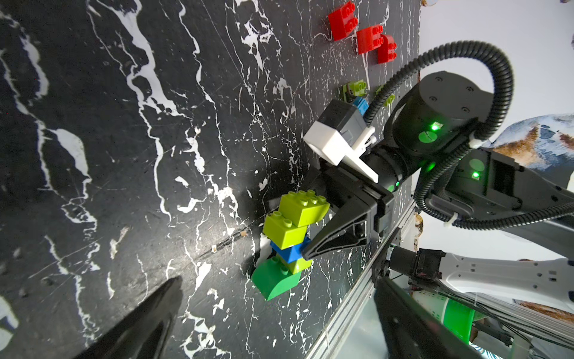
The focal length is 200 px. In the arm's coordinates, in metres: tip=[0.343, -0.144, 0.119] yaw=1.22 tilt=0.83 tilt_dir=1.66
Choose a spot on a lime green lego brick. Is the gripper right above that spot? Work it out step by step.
Lime green lego brick: at (303, 207)
Spot straight below the gripper: (192, 226)
Error right in the image ≈ 0.082 m
Error up in the image ≈ 0.009 m
Image right, in the arm's axes = (cos(yaw), sin(yaw)) = (cos(1.22), sin(1.22)) = (0.344, 0.939)
Image up, in the arm's axes = (-sin(yaw), cos(yaw)) = (-0.939, 0.344)
Move = error right * image right + error up * image up = 0.082 * (0.344, 0.939) + 0.009 * (-0.939, 0.344) = (0.020, 0.080) m
New position = tip + move = (0.343, -0.144) + (0.020, 0.080) = (0.363, -0.064) m
Distance to move = sqrt(0.020^2 + 0.080^2) = 0.082 m
Lined up (within 0.02 m)? 0.082 >= 0.02, so no
